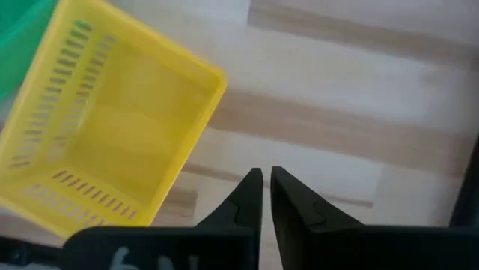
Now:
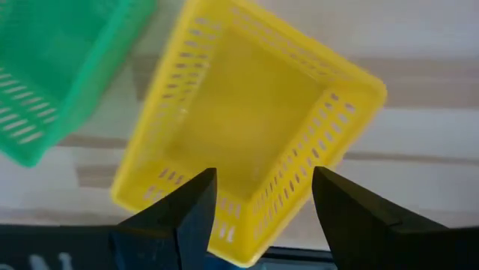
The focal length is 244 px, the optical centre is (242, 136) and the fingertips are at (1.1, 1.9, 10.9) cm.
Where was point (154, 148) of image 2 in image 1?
[44, 147]
